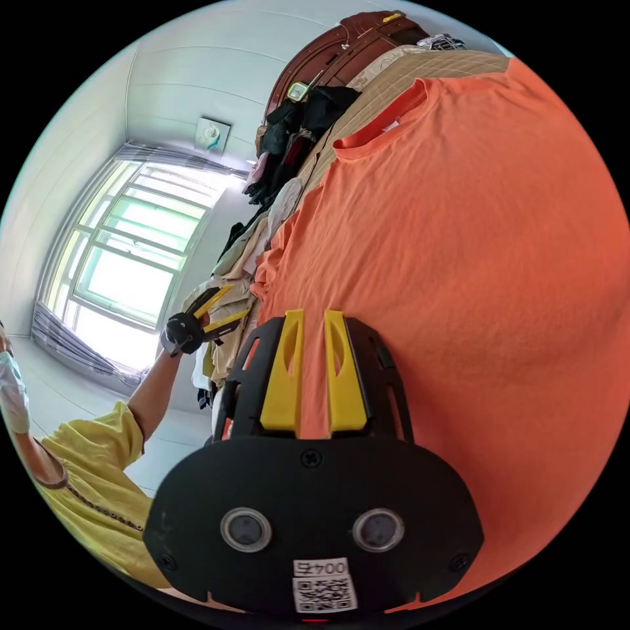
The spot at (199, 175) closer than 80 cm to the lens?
No
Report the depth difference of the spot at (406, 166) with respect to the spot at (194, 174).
Approx. -174.7 cm
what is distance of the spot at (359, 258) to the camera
Approx. 18.9 cm
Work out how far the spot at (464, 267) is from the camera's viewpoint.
Approx. 9.1 cm
